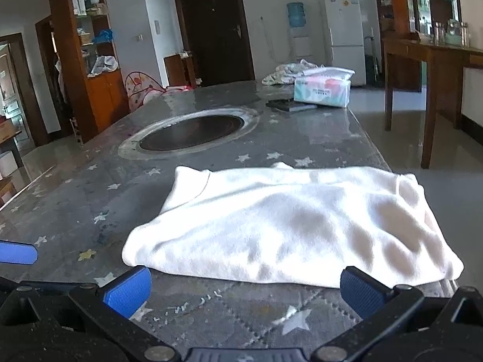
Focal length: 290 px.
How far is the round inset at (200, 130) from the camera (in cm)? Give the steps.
Real size: about 31.1 cm
Edges: (118, 149), (258, 118)
Size in the image = sqrt((258 - 118)^2 + (149 - 118)^2) = 143 px
Distance from the camera = focal length * real size / size in the image = 290 * 31.1 / 143 = 63.1 cm
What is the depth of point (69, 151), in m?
3.240
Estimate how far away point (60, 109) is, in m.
3.645
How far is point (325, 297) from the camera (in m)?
0.198
